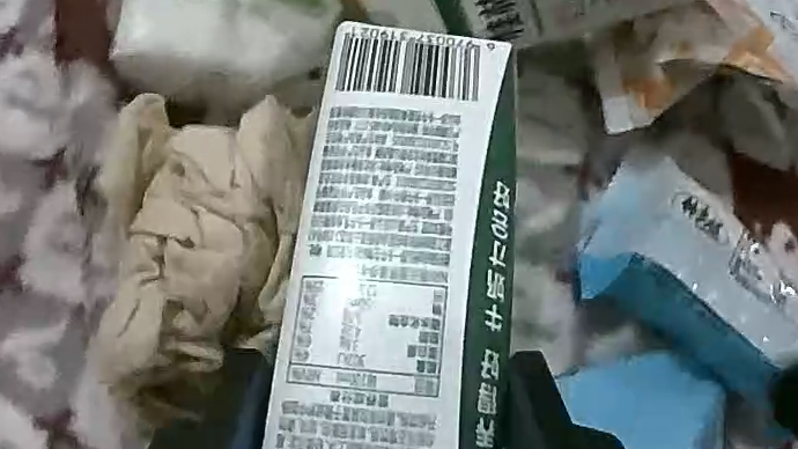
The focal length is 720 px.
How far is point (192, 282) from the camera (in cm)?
11.7
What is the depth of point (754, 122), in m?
0.20
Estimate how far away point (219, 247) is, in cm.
11.9
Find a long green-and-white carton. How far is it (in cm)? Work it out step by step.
Pixel: (394, 361)
Endpoints: (273, 364), (502, 383)
Size in the image = √((502 − 273)² + (383 − 364)²) = 230 px
Physical size ≈ 3.4 cm
Distance = focal length × physical size / size in the image = 720 × 3.4 / 230 = 10.6 cm
